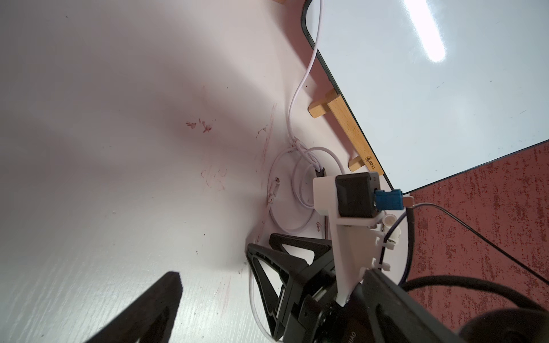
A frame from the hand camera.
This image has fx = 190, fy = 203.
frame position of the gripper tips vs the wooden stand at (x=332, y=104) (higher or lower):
lower
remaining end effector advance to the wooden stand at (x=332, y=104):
22.1 cm
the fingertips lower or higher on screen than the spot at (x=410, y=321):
higher
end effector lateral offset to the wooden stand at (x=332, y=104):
right 8.5 cm
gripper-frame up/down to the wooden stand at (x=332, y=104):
up 4.3 cm
